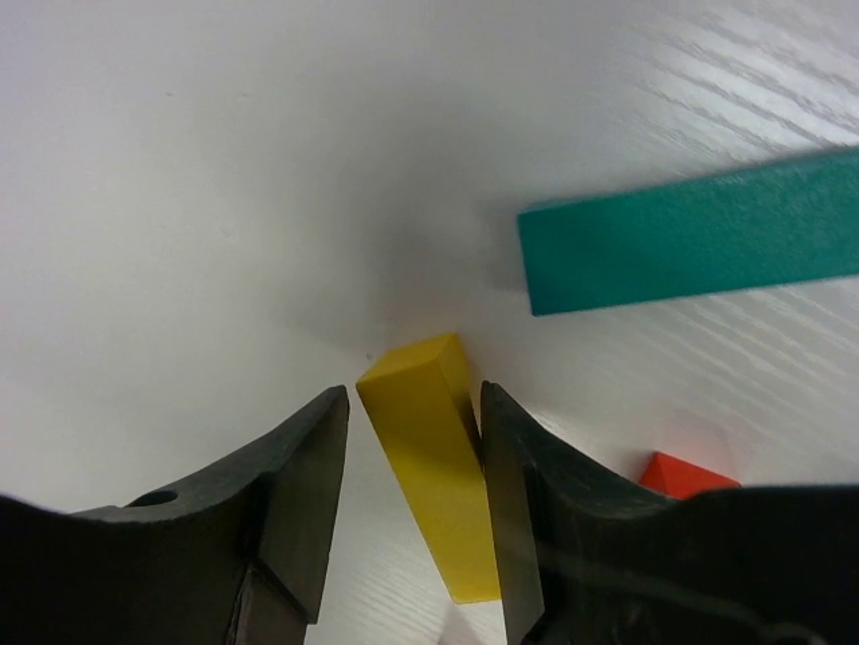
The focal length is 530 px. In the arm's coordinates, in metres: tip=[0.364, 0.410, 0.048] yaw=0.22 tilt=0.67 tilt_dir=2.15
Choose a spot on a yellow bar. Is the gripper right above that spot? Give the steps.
Yellow bar: at (436, 499)
Going straight down, the gripper lands at: (413, 395)
Offset right in the image ~ 0.010 m
Offset up in the image ~ -0.026 m
Image right, in the arm's axes = (cos(yaw), sin(yaw)) = (cos(0.22), sin(0.22)) = (0.976, 0.218)
Image up, in the arm's axes = (-sin(yaw), cos(yaw)) = (-0.218, 0.976)
Move = offset right * image right + offset up * image up = 0.010 * (0.976, 0.218) + (-0.026) * (-0.218, 0.976) = (0.015, -0.023) m
New position = tip + move = (0.364, 0.410) + (0.015, -0.023) = (0.379, 0.387) m
Length of the move = sqrt(0.015**2 + (-0.023)**2) = 0.027 m
Lined up (within 0.02 m)? 0.027 >= 0.02, so no
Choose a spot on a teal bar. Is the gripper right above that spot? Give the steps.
Teal bar: at (685, 247)
Going straight down, the gripper lands at: (413, 395)
Offset right in the image ~ 0.064 m
Offset up in the image ~ 0.043 m
Image right, in the arm's axes = (cos(yaw), sin(yaw)) = (cos(0.22), sin(0.22)) = (0.976, 0.218)
Image up, in the arm's axes = (-sin(yaw), cos(yaw)) = (-0.218, 0.976)
Move = offset right * image right + offset up * image up = 0.064 * (0.976, 0.218) + 0.043 * (-0.218, 0.976) = (0.053, 0.056) m
New position = tip + move = (0.364, 0.410) + (0.053, 0.056) = (0.417, 0.466) m
Length of the move = sqrt(0.053**2 + 0.056**2) = 0.077 m
Lined up (within 0.02 m)? 0.077 >= 0.02, so no
